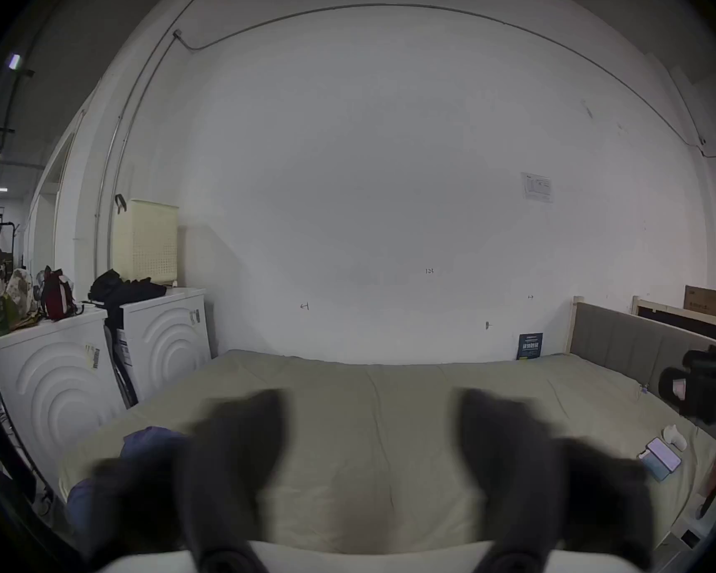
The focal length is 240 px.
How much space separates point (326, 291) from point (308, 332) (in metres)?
0.245

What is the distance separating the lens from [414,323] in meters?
1.168

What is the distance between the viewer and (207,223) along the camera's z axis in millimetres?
1271

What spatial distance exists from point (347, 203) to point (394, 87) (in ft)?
2.628

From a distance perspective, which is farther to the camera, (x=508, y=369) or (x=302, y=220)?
(x=302, y=220)

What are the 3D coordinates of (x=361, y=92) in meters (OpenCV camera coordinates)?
(0.005, -1.145, 1.084)

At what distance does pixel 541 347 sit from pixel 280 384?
55.72 inches

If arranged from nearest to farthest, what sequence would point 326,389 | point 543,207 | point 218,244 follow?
1. point 326,389
2. point 543,207
3. point 218,244

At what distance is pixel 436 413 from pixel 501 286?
0.780 m

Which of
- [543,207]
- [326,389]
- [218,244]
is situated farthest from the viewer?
[218,244]

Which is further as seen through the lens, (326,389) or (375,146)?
(375,146)

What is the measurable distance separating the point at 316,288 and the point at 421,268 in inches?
21.56

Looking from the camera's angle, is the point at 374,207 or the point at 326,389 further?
the point at 374,207

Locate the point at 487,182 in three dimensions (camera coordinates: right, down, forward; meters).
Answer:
(0.686, -0.561, 1.062)

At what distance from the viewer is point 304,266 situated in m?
1.212

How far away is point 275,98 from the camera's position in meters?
1.146

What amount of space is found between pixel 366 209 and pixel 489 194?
66.8 centimetres

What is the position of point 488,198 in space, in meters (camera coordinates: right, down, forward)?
(0.684, -0.470, 1.070)

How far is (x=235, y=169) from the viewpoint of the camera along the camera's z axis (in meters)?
1.219

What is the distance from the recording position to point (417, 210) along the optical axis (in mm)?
1121

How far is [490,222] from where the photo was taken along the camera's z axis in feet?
3.546

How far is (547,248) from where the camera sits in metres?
1.047

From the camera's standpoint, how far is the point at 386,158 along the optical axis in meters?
1.114
